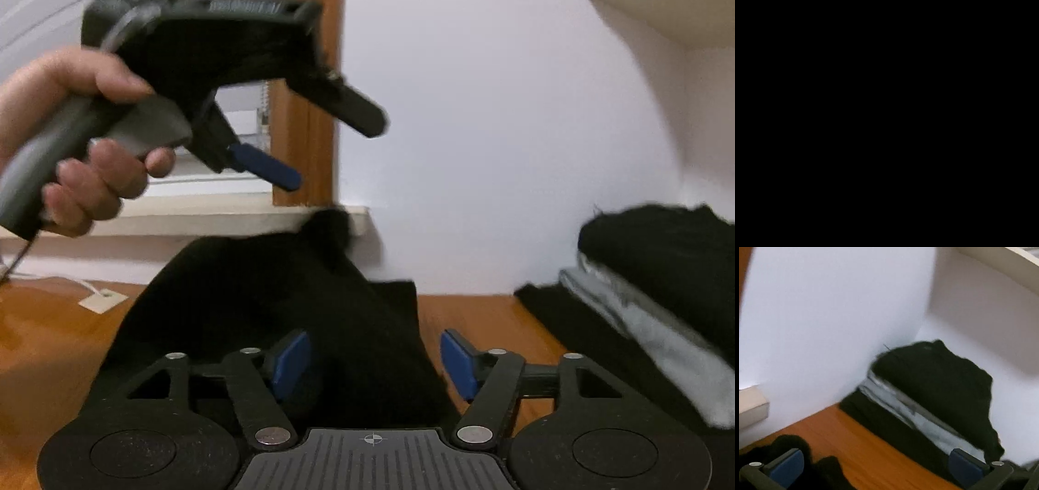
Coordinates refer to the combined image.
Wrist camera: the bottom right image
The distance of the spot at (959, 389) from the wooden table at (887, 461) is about 0.233 m.
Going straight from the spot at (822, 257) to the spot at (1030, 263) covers 0.415 m.
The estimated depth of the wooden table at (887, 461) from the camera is 0.385 m.
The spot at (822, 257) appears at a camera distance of 0.231 m.
